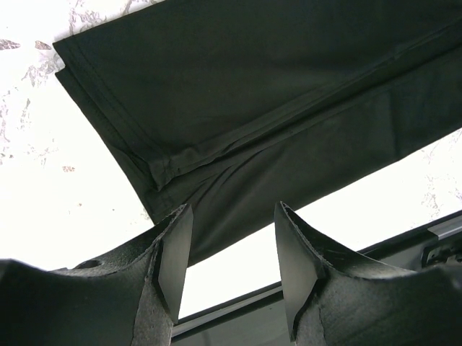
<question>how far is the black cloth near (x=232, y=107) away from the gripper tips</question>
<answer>4.8 inches</answer>
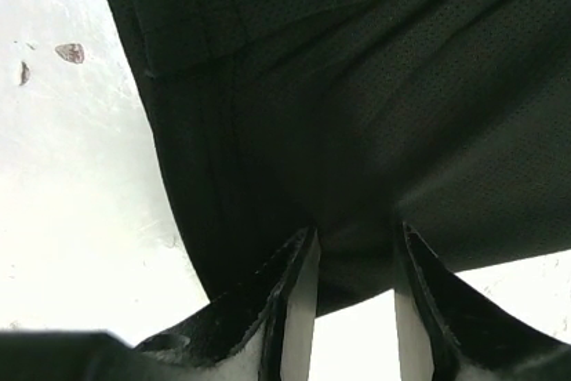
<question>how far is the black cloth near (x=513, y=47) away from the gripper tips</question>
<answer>2.6 inches</answer>
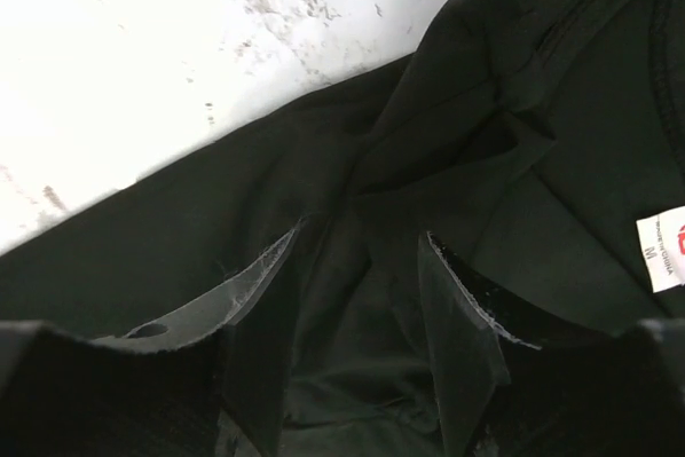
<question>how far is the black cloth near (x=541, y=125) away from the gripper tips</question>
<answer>3.1 inches</answer>
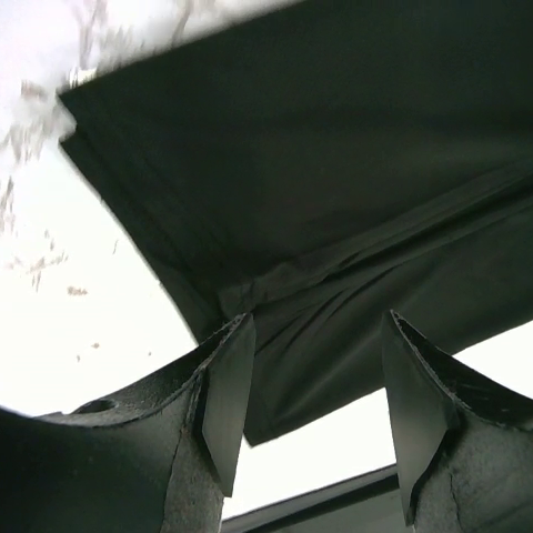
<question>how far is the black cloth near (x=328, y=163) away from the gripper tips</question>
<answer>3.5 inches</answer>
